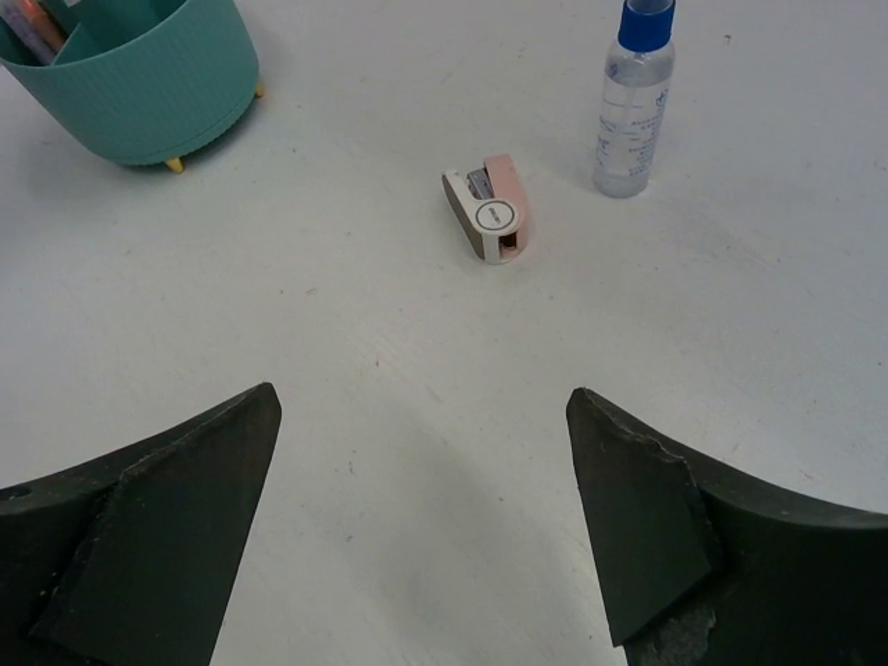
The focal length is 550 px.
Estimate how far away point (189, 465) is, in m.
0.099
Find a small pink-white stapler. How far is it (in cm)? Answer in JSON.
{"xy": [489, 200], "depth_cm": 29.8}
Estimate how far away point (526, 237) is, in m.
0.309
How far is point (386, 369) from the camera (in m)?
0.288
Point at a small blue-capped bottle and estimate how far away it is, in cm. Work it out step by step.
Location: (640, 65)
Opposite edges: (603, 91), (664, 103)
Size in the image = √((664 - 603)² + (103 - 91)²) = 62 px
Physical size ≈ 3.0 cm
Depth = focal length × physical size / size in the image = 550 × 3.0 / 62 = 26.6 cm
